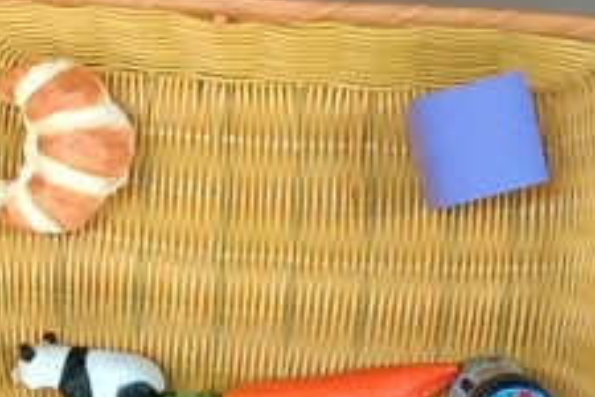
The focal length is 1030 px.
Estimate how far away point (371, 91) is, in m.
0.605
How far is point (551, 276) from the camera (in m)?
0.604
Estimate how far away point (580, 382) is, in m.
0.584
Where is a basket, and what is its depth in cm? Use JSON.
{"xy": [271, 244], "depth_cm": 61.6}
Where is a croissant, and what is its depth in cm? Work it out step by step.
Pixel: (80, 138)
Endpoints: (56, 230), (68, 61)
Size in pixels = sqrt((68 - 56)^2 + (230 - 61)^2) = 169 px
Physical size ≈ 9.5 cm
Distance = focal length * physical size / size in pixels = 1030 * 9.5 / 169 = 57.9 cm
